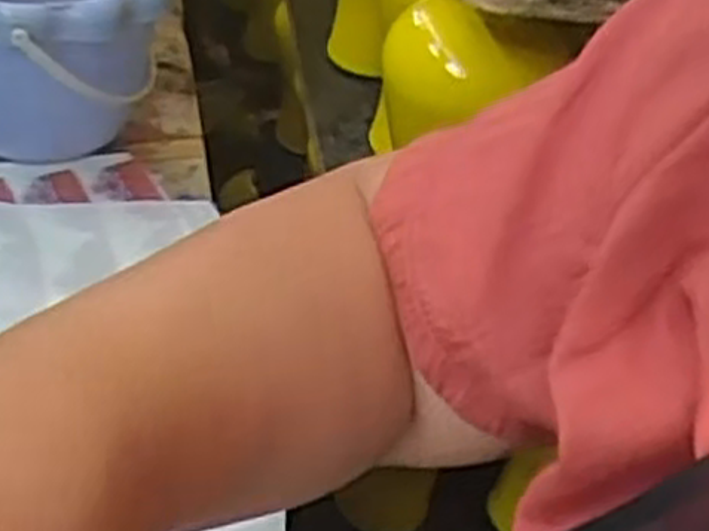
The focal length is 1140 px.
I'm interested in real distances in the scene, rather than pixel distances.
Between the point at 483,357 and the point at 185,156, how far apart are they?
16.16 inches

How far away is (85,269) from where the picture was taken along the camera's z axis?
0.592 meters

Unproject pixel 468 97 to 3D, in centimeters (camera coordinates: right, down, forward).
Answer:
(6.4, -9.5, 64.9)

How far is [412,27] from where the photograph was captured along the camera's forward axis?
66.5cm

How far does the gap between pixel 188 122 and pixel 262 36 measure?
87.2cm

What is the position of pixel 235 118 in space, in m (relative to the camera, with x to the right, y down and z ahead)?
(-0.147, -0.182, 1.398)

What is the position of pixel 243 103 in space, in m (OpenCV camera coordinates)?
(-0.140, -0.204, 1.418)

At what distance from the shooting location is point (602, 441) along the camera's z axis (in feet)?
0.925

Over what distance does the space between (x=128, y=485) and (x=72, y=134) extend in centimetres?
43.7

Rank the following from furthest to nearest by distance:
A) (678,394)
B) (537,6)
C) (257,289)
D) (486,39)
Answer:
(486,39), (537,6), (257,289), (678,394)

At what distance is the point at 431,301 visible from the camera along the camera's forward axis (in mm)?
331

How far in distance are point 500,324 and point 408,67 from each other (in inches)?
14.49

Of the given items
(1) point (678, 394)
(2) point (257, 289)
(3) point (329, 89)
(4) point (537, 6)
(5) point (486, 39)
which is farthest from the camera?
(3) point (329, 89)

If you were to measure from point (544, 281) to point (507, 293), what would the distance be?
0.44 inches

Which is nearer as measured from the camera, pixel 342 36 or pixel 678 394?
pixel 678 394

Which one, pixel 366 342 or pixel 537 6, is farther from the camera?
pixel 537 6

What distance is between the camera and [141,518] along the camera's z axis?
0.262 meters

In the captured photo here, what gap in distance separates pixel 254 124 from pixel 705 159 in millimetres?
1208

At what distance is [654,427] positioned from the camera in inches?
11.04

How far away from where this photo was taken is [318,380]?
12.20 inches

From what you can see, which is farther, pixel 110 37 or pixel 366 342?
pixel 110 37

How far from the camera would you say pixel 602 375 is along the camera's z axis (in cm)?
28.1

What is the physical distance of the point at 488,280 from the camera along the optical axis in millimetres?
319
